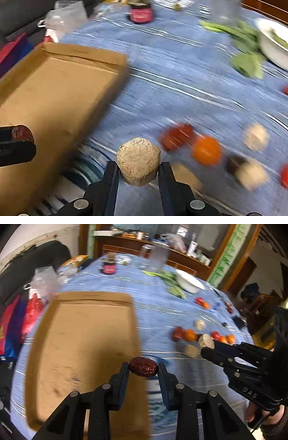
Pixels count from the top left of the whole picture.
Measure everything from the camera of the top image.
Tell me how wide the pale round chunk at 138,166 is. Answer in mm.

Probably around 27 mm.

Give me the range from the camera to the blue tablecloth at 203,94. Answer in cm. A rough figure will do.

The camera is 28 cm from the blue tablecloth at 203,94.

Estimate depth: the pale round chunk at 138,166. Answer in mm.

About 115 mm.

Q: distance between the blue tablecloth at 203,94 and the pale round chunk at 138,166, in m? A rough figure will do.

That's roughly 0.20 m.

